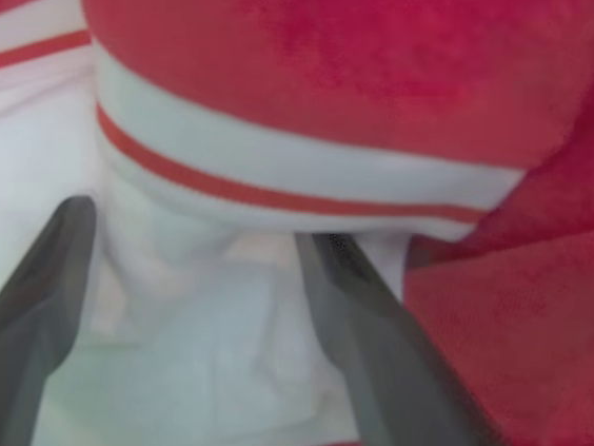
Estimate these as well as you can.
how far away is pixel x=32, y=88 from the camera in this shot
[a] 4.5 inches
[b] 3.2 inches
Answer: a
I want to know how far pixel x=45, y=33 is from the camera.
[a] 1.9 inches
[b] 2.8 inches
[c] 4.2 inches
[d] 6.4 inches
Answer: c
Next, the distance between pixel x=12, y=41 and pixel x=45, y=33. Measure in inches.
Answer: 0.4 inches.
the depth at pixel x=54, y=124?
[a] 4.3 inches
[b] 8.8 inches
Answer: a
